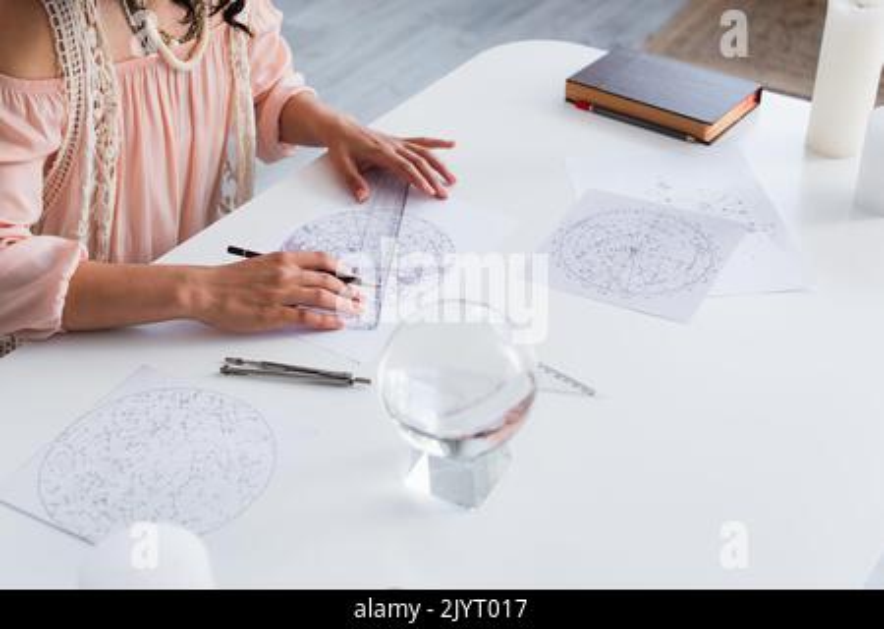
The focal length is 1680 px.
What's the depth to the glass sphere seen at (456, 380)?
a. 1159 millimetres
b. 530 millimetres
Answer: a
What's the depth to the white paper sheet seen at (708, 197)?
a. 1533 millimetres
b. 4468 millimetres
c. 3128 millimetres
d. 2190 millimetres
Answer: a
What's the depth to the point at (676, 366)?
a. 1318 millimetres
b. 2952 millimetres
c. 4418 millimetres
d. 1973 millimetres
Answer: a
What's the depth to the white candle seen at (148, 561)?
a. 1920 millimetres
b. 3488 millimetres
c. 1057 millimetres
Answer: c
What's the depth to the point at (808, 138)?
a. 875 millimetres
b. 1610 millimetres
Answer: b
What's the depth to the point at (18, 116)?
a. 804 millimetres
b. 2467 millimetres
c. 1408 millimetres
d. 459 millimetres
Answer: c
